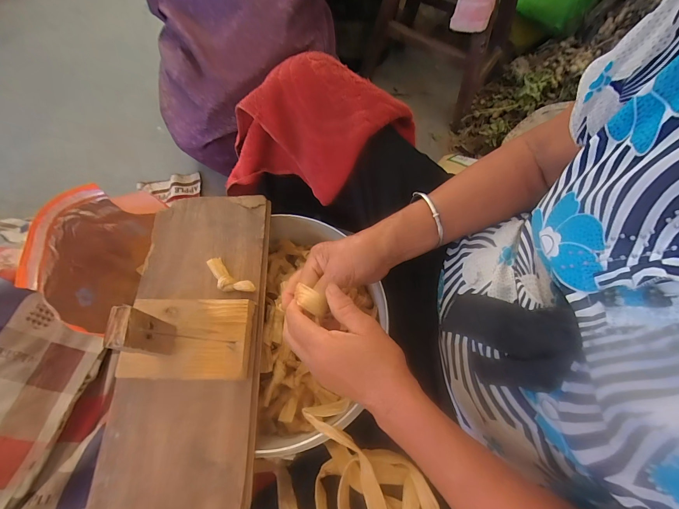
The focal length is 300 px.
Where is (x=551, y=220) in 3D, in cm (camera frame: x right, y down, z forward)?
(16.7, -2.7, 24.1)

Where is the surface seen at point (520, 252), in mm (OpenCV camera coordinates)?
(172, -2, 288)

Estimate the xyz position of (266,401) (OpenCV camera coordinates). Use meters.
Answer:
(-0.093, 0.188, 0.388)

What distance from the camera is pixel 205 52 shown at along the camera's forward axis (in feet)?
1.747

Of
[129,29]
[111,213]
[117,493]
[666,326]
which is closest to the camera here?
[666,326]

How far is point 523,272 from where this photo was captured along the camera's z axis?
27.5 cm

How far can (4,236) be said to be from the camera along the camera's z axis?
70.6 cm

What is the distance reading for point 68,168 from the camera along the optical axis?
84.9 centimetres

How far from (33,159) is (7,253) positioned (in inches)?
17.93

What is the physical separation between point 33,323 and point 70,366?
0.104 metres

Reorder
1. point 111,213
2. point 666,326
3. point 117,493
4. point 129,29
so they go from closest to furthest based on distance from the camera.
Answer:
1. point 666,326
2. point 117,493
3. point 111,213
4. point 129,29

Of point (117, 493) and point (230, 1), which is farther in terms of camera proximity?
point (230, 1)

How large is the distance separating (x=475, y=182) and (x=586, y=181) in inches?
4.78

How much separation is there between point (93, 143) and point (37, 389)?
25.91 inches

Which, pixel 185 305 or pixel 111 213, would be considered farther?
pixel 111 213

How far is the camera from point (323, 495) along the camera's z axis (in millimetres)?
359

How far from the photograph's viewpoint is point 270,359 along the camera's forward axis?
393 millimetres

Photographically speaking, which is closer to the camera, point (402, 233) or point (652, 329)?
point (652, 329)

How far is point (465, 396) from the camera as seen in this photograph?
0.995 feet

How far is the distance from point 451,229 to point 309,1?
21.58 inches

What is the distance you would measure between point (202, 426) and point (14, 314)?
18.74 inches

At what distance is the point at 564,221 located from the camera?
23.0 cm

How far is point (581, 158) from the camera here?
0.230 meters
